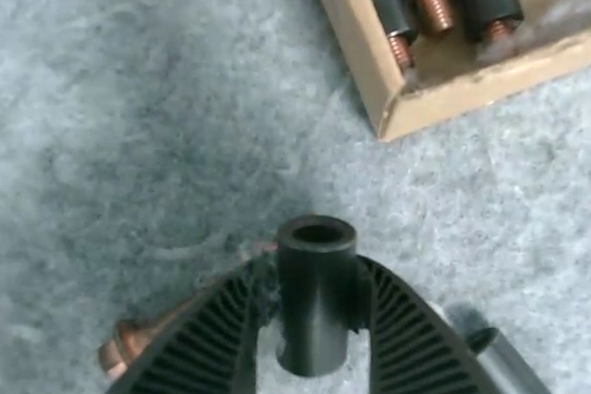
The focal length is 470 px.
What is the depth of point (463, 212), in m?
0.155
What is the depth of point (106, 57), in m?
0.167
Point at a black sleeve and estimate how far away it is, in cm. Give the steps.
Pixel: (317, 292)
Endpoints: (322, 215), (324, 374)
Apparent span = sqrt((324 - 322)^2 + (374 - 215)^2) = 159 px
Real span ≈ 3.9 cm
Depth = focal length * real span / apparent span = 470 * 3.9 / 159 = 11.5 cm
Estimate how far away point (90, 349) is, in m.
0.151
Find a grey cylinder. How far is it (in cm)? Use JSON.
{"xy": [511, 380], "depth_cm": 13.4}
